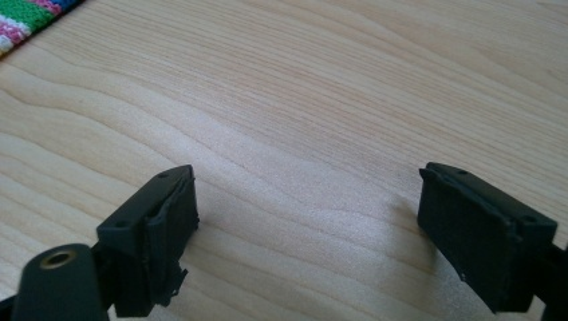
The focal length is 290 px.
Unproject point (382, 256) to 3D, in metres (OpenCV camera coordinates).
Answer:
(0.033, 0.032, 0.098)

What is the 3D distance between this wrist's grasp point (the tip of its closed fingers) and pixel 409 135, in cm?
4.7

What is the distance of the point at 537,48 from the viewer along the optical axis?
14.4 cm

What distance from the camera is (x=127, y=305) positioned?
0.062 meters

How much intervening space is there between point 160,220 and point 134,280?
0.043 ft

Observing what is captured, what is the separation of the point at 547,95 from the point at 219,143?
146 mm

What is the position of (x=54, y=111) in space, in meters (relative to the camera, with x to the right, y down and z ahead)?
(-0.100, -0.021, 0.126)

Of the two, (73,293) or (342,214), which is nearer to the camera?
(73,293)

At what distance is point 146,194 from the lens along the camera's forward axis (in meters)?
0.071

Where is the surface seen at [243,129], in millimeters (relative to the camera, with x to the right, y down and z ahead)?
(-17, -13, 121)

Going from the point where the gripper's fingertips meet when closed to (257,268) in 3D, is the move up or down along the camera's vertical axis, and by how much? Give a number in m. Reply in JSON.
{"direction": "down", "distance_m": 0.029}

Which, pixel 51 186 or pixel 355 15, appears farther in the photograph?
pixel 355 15

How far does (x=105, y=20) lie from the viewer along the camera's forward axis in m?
0.156

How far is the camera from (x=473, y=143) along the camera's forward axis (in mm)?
118

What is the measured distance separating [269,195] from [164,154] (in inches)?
1.81

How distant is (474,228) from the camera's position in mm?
66

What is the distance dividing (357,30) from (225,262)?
12.9 cm

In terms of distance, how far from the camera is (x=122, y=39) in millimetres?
148

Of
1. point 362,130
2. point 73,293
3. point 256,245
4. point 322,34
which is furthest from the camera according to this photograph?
point 322,34

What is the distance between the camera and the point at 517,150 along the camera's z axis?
4.58 inches

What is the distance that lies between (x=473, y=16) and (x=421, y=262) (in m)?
0.139

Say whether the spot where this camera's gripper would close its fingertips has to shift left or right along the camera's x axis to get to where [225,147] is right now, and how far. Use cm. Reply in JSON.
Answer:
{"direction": "left", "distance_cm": 3.2}

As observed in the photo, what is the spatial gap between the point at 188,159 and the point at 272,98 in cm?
4.5

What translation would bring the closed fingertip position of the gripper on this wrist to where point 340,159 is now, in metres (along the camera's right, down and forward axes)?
(0.014, -0.007, 0.002)

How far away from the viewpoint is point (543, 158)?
4.51 inches

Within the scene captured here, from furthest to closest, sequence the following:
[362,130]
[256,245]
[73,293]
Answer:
[362,130] → [256,245] → [73,293]
